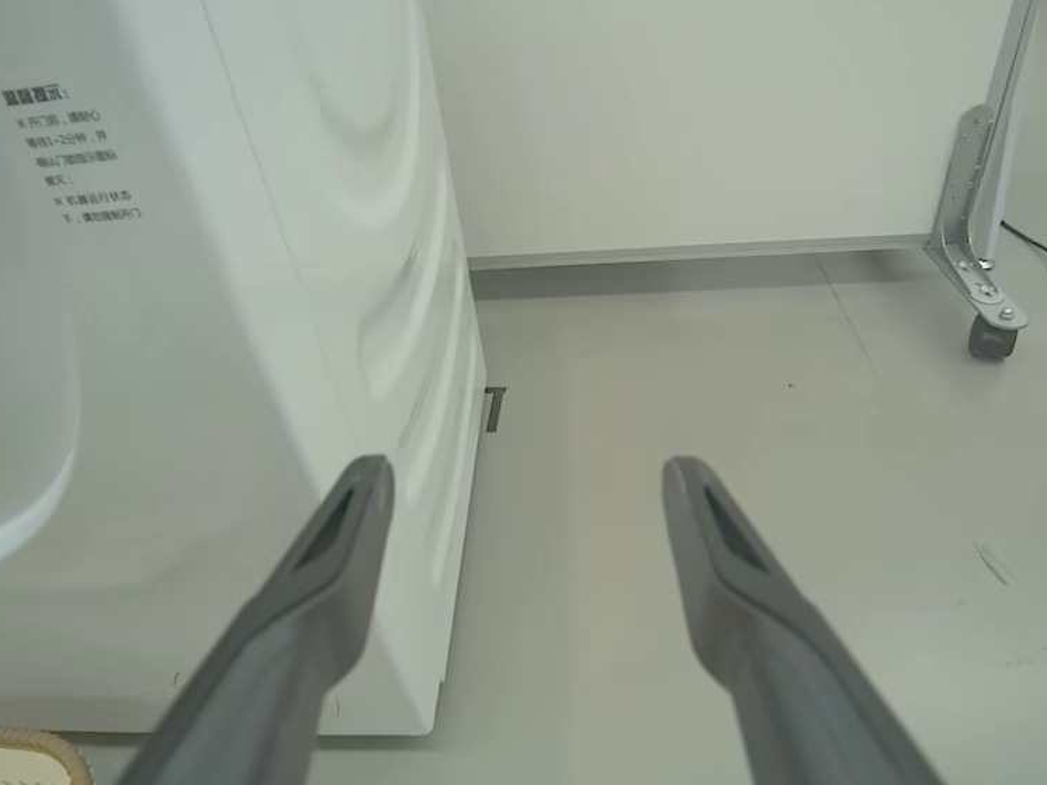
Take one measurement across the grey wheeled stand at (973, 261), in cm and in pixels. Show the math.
True size ≈ 26.8 cm
Opposite edges: (954, 144), (989, 358)
Size in pixels = √((989 − 954)² + (358 − 144)²) = 217 px
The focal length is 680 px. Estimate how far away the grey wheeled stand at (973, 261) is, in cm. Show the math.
Distance = focal length × true size ÷ size in pixels = 680 × 26.8 ÷ 217 = 84.0 cm
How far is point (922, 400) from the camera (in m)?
0.766
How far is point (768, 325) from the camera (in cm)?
90.8
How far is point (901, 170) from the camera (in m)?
0.835
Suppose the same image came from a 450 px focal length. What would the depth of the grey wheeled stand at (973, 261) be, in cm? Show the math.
Distance = focal length × true size ÷ size in pixels = 450 × 26.8 ÷ 217 = 55.6 cm
